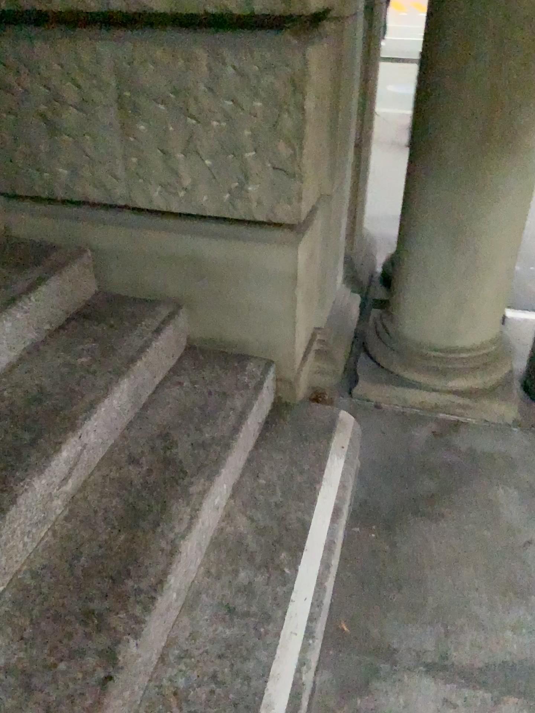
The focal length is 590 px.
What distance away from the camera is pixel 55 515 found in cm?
135

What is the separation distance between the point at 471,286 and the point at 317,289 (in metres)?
0.53

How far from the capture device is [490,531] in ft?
5.61

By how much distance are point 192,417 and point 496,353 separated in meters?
1.16

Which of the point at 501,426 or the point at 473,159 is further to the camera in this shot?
the point at 501,426

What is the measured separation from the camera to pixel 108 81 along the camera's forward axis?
159cm

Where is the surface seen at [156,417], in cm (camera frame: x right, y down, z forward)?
(-31, 19, 167)

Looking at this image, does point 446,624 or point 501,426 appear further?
point 501,426

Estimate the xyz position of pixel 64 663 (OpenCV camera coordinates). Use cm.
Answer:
(-37, 58, 108)

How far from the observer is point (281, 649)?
4.16 feet

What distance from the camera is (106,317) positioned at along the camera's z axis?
1.83 metres

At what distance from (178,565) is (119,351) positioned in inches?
25.1

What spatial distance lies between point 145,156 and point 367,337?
1088 mm

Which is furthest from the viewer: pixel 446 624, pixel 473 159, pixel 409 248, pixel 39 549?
pixel 409 248

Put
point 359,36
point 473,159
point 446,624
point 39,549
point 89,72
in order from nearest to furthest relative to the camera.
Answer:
point 39,549 → point 446,624 → point 89,72 → point 473,159 → point 359,36

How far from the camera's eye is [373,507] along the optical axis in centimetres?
180

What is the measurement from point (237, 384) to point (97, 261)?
62 centimetres

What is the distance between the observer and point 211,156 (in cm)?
163

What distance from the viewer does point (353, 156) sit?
252 centimetres

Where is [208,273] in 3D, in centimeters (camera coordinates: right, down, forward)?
(-18, -24, 183)

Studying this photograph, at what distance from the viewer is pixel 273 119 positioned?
1.54 m

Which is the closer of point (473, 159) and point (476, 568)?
point (476, 568)

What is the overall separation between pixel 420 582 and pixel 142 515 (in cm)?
77
